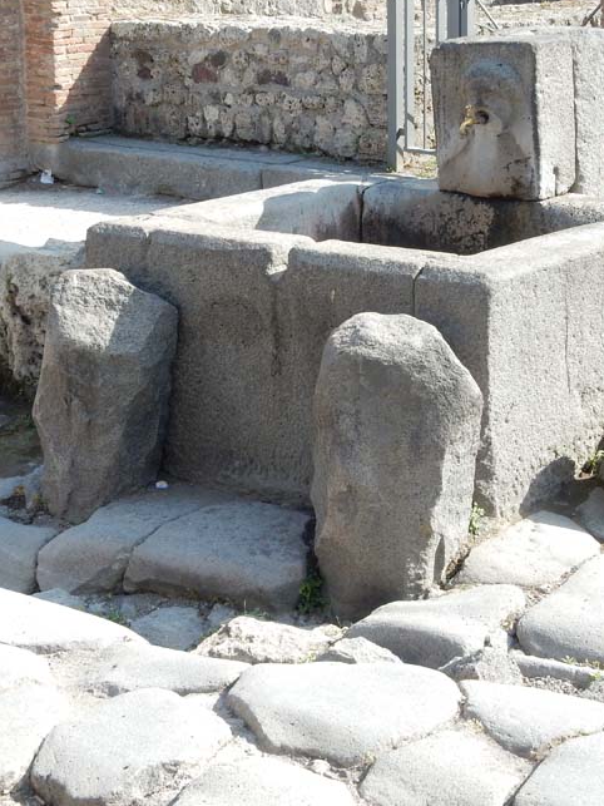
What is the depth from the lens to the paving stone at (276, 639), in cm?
506.0
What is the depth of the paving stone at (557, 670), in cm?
479.0
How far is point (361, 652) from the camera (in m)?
4.920
